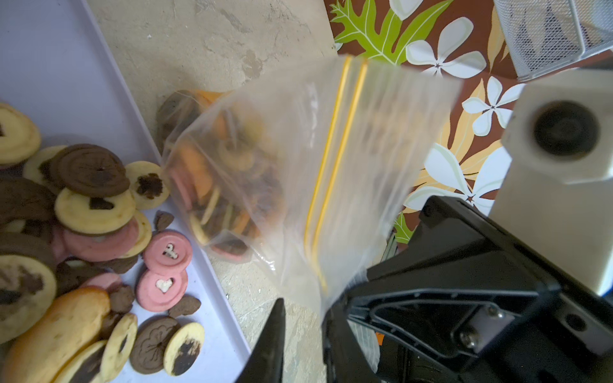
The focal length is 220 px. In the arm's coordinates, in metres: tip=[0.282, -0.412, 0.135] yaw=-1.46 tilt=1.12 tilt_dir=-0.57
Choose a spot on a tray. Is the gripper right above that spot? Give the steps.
Tray: pixel (62, 83)
Spot straight below the gripper: (186, 291)
Error right in the picture ≈ -0.090 m
Error up in the picture ≈ 0.115 m
Picture right, in the arm's axes = (cos(yaw), sin(yaw)) = (cos(-1.46), sin(-1.46)) = (0.111, -0.994)
Picture up, in the arm's axes = (-sin(yaw), cos(yaw)) = (0.994, 0.111)
Move = error right · picture right + error up · picture up = -0.090 · (0.111, -0.994) + 0.115 · (0.994, 0.111) = (0.104, 0.102) m
New position = tip + move = (0.282, -0.412) + (0.104, 0.102) = (0.386, -0.310) m
Length of the move = √(0.104² + 0.102²) = 0.146 m
Lined up (within 0.02 m)? 0.146 ≥ 0.02, so no
